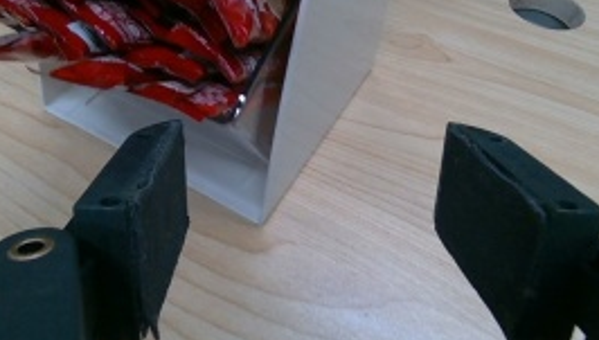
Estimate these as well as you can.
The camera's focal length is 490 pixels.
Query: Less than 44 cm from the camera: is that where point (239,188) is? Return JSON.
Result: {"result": true}
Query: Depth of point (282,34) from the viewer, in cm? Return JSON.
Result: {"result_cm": 16.1}
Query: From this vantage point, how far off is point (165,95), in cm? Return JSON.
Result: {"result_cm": 14.5}
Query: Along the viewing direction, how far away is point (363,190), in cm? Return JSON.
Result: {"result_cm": 23.7}
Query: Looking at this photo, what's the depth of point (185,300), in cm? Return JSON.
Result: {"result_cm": 19.7}
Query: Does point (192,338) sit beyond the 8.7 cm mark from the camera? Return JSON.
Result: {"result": true}
